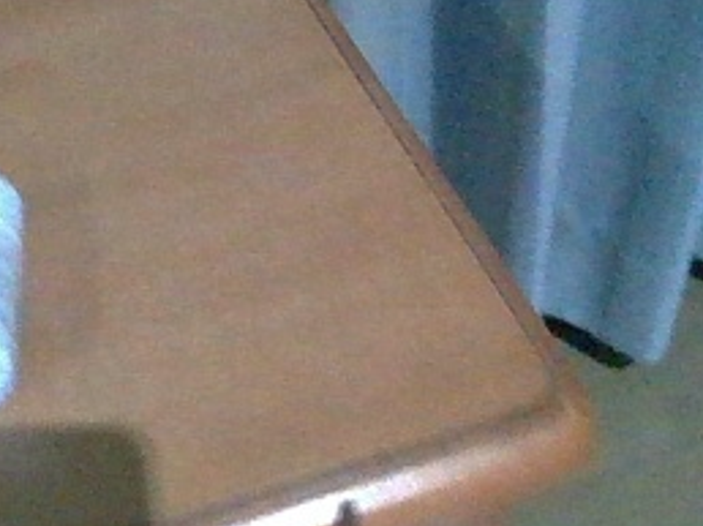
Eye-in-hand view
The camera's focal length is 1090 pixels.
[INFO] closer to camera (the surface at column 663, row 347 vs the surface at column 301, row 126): The surface at column 301, row 126
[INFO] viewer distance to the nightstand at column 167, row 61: 13.9in
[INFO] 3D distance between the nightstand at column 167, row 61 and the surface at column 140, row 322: 4.5in
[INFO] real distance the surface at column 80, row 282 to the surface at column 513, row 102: 15.5in
